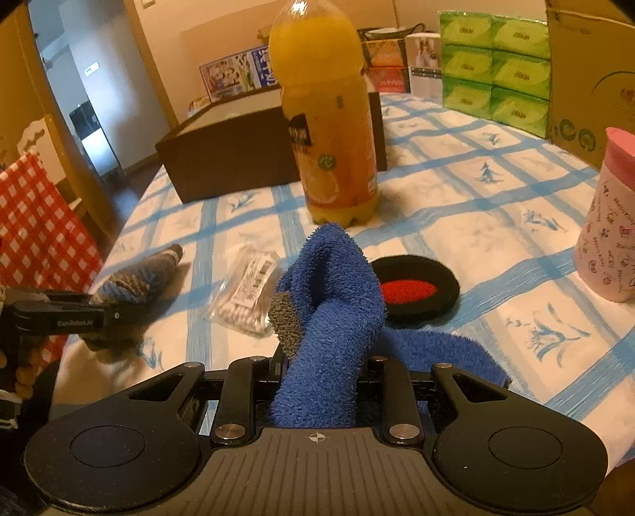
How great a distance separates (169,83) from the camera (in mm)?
1395

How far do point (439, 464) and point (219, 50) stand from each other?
1927 mm

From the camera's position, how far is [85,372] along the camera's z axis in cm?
24.3

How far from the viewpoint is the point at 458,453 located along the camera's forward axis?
0.167 ft

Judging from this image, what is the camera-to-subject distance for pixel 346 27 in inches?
7.54

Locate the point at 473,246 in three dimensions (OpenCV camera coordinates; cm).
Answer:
(14.9, -2.6, 25.6)

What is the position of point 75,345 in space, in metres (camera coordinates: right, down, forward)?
(-0.307, 0.091, 0.276)

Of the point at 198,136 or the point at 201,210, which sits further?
the point at 201,210

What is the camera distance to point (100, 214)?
1664 mm

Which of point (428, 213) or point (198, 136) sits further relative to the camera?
point (198, 136)

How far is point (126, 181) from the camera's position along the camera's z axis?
8.472 ft

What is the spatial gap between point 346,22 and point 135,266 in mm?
316

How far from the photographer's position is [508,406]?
0.207 feet

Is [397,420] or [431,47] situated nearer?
[397,420]

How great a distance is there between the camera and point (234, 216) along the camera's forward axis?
0.39 m

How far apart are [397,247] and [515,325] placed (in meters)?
0.14

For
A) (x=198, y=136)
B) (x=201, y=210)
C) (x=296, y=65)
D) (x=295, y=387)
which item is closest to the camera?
(x=295, y=387)

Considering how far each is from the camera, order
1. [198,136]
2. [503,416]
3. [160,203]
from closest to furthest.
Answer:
1. [503,416]
2. [198,136]
3. [160,203]

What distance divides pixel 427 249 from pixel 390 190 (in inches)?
4.74

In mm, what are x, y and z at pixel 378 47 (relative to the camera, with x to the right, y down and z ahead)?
(179, -656, 661)

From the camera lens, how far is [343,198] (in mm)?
300

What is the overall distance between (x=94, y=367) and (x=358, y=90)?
0.39 m

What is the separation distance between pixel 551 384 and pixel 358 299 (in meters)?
0.17
